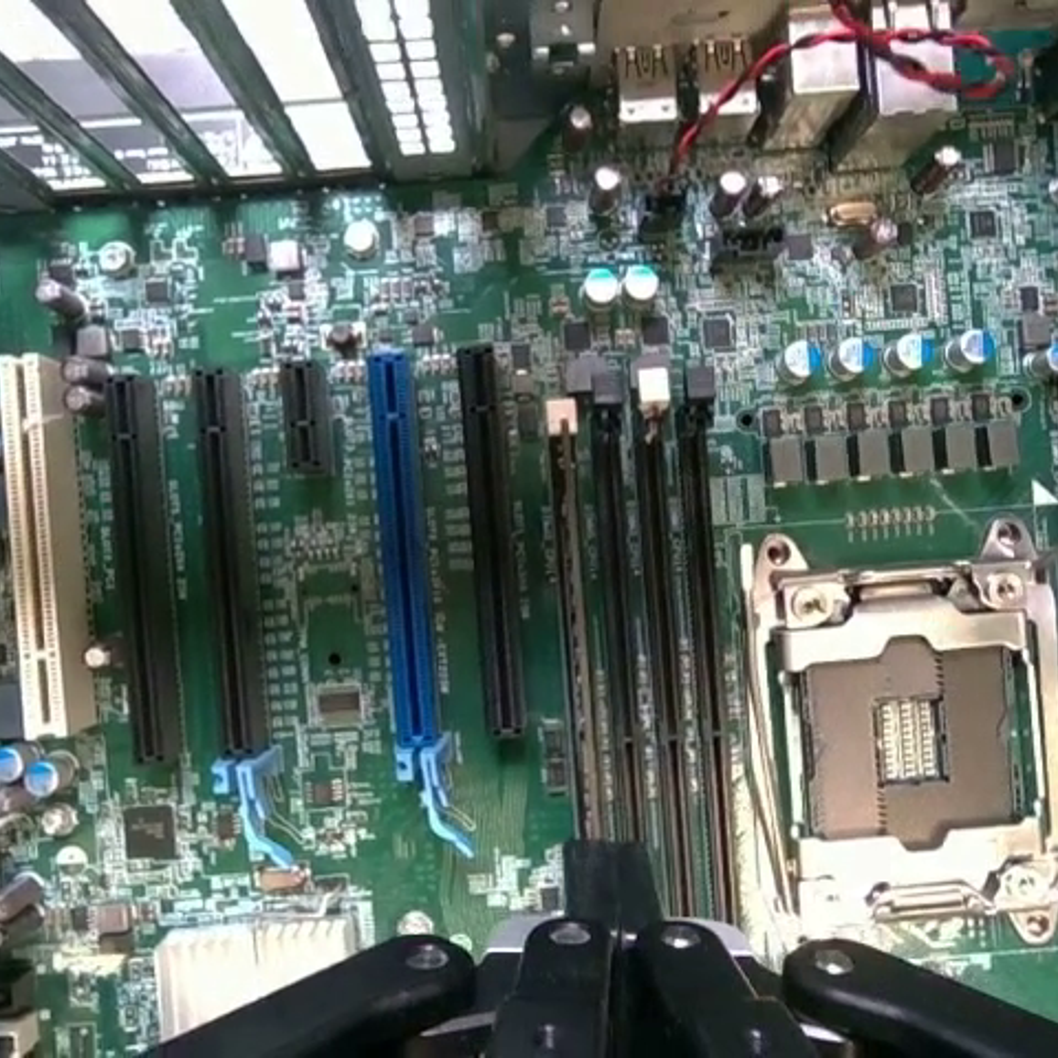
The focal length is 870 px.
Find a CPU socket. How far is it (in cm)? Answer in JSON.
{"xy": [907, 726], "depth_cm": 20.6}
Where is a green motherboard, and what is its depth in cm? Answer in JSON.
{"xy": [241, 287], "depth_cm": 20.6}
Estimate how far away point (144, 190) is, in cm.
20.2
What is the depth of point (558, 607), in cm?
20.6
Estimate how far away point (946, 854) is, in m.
0.204
